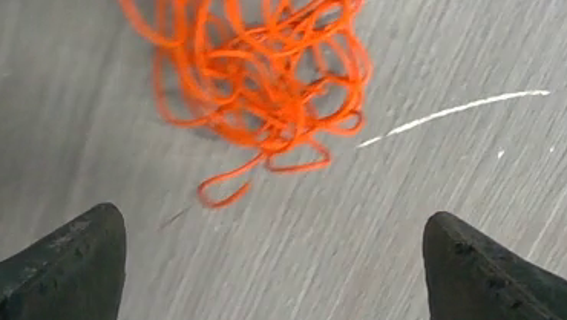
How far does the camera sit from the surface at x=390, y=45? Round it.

0.25 m

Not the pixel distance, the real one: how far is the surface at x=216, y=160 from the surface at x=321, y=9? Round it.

0.07 m

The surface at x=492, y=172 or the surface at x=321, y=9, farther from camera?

The surface at x=492, y=172

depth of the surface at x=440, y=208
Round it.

0.28 m

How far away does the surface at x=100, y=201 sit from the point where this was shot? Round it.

0.25 m

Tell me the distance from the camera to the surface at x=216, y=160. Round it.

0.25 m

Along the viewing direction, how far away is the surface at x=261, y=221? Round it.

0.27 m

